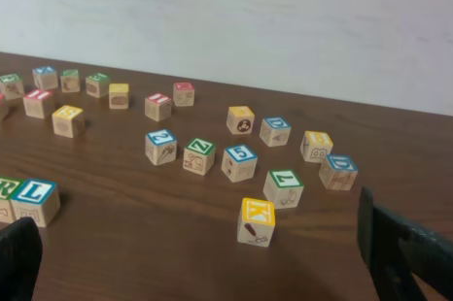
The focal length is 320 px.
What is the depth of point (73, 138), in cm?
42.2
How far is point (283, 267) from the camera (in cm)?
28.0
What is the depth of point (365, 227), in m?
0.091
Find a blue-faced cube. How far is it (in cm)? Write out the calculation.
Location: (337, 169)
Endpoints: (338, 155), (338, 189)
Span in the image = 189 − 155 = 34 px
True span ≈ 4.0 cm
Distance from the camera = focal length × true span ÷ span in the image = 320 × 4.0 ÷ 34 = 37.6 cm
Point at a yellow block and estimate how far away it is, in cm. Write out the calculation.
Location: (258, 209)
Endpoints: (242, 209), (273, 214)
Span in the image = √((273 − 242)² + (214 − 209)²) = 31 px
True span ≈ 2.9 cm
Distance from the camera = focal length × true span ÷ span in the image = 320 × 2.9 ÷ 31 = 29.9 cm
